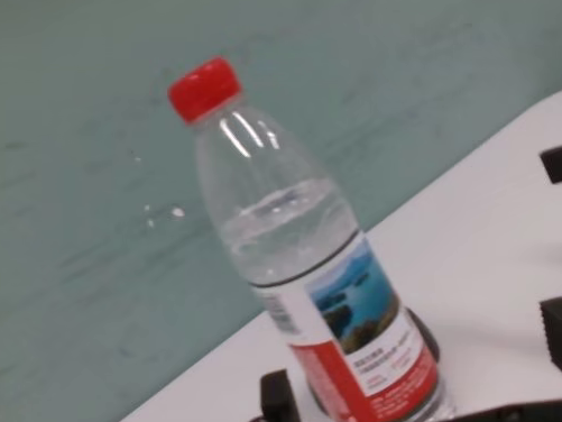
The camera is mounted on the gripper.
In camera coordinates, pixel 541,345 has a depth of thirty-nine centimetres.
distance from pixel 91,345 to the bottle at 319,290 is roughly thirty-two centimetres
Measured in 3D, the distance from pixel 523,125 to pixel 160,226 is forty-two centimetres.
Straight-line distance, pixel 528,294 to pixel 378,253: nineteen centimetres.
The vector from pixel 31,402 to pixel 541,345 has a length of thirty-nine centimetres.
